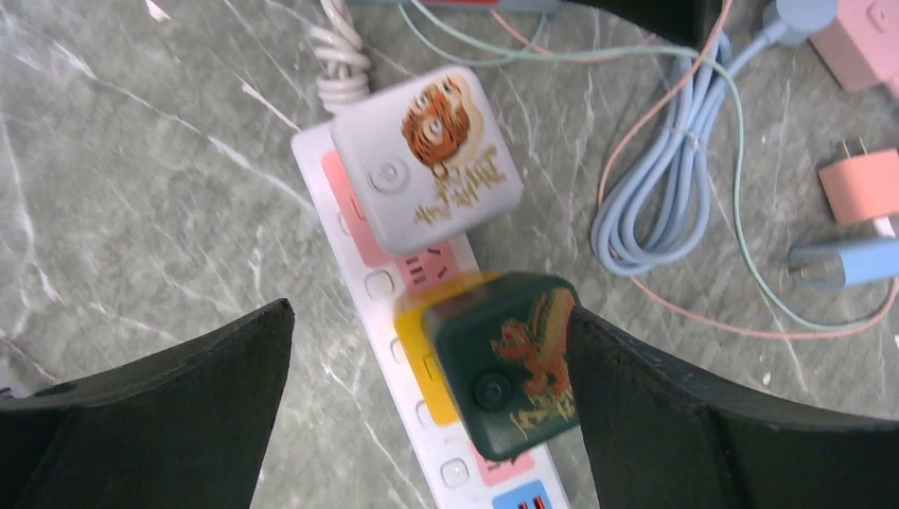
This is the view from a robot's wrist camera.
To line up with the pink power strip at (857, 45), should the gripper head left or head right?
A) left
B) right
B)
Someone wants to drag the dark green cube plug at (497, 328) to the pink power strip at (857, 45). Do they drag it right or left in the picture?
A) left
B) right
B)
Relative to the photo, should the pink power strip at (857, 45) be pushed down or up so it arrives at the dark green cube plug at (497, 328)?
A) up
B) down
B)
Would a 40 centimetres advance of the gripper leave its fingertips short of the spot where they're even with the pink power strip at (857, 45)?
A) Yes
B) No
B)
